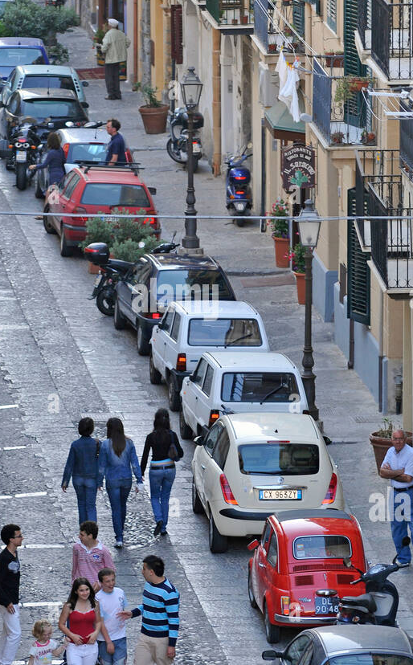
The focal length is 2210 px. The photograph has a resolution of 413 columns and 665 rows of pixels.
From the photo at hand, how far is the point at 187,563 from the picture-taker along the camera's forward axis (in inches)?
905

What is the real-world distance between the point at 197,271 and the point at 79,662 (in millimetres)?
12503

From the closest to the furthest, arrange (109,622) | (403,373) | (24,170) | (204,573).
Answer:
(109,622) < (204,573) < (403,373) < (24,170)

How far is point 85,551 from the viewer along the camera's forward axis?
65.4 feet

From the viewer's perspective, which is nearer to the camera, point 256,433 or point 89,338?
point 256,433

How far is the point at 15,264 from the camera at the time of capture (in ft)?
116

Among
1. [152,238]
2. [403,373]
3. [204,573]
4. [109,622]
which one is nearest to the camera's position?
[109,622]

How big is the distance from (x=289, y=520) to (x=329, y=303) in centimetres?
1217

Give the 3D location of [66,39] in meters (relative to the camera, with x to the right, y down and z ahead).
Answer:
(-3.62, -7.57, 57.13)

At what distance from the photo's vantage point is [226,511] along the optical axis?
2278 cm

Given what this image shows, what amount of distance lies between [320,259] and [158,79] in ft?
54.9

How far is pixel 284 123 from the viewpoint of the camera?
34246 mm

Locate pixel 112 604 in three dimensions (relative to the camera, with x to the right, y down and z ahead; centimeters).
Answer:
(-79, 230, 1869)

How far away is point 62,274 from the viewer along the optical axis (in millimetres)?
35005

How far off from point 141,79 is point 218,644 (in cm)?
3157

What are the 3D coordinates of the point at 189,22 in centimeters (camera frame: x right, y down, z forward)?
(-36, -642, 4576)

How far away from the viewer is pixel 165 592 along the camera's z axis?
18.3m

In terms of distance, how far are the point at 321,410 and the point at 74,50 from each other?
2904 cm

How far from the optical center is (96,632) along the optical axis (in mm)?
18608

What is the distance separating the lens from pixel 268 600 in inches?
803

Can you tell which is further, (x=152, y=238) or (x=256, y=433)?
(x=152, y=238)

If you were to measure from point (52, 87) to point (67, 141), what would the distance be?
516cm

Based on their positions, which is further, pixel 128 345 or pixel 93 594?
pixel 128 345
